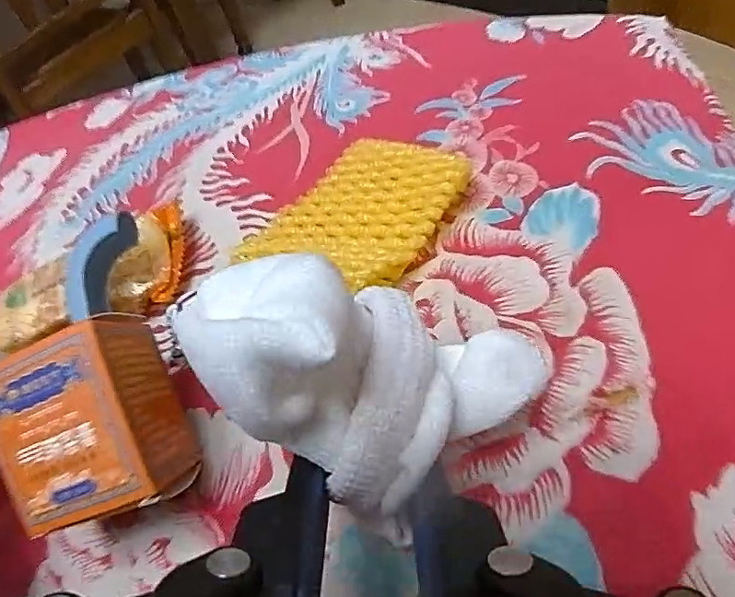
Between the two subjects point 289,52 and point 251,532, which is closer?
point 251,532

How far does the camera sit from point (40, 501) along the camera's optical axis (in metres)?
0.12

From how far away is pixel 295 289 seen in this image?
9.5 centimetres

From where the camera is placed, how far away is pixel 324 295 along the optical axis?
9.5cm

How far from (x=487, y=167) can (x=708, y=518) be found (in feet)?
0.51

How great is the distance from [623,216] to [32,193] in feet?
1.07

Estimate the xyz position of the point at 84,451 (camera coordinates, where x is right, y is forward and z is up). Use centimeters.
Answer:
(-7.0, 12.5, -3.8)

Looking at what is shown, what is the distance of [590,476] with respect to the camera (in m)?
0.14

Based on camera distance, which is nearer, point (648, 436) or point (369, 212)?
point (648, 436)

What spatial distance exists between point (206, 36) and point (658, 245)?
1419 mm

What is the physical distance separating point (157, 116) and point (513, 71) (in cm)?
21.2

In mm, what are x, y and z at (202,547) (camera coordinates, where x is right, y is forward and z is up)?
(-48, 150, -73)

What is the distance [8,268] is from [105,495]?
202mm

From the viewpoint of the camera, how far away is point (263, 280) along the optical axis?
3.84 inches

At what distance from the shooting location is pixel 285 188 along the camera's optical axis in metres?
0.24

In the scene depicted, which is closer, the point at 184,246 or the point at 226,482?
the point at 226,482

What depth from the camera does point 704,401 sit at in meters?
0.14

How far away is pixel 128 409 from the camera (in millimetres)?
129

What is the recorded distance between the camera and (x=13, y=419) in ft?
0.41

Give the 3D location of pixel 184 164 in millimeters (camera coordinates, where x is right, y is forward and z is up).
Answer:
(-94, 277, 70)

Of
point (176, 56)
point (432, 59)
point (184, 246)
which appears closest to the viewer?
point (184, 246)

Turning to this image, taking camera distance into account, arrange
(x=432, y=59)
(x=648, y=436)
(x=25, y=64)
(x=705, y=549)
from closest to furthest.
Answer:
(x=705, y=549), (x=648, y=436), (x=432, y=59), (x=25, y=64)

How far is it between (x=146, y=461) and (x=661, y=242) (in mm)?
177
